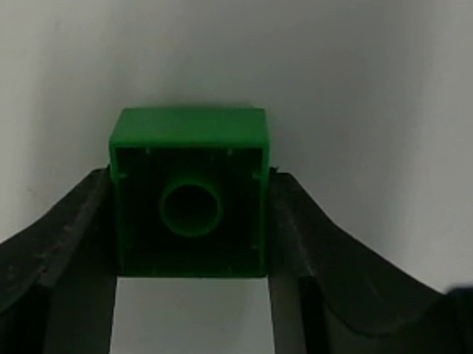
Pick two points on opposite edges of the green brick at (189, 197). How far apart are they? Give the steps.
Physical size ≈ 3.7 cm
Edges: (189, 105), (189, 276)
Size in pixels = 276 - 105 = 171 px
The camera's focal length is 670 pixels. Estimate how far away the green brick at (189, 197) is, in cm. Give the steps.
Depth = focal length * physical size / size in pixels = 670 * 3.7 / 171 = 14.5 cm
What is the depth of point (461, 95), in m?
0.149
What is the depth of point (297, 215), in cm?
11.3
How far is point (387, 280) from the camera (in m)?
0.085
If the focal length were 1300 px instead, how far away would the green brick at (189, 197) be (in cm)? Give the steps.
Depth = focal length * physical size / size in pixels = 1300 * 3.7 / 171 = 28.1 cm
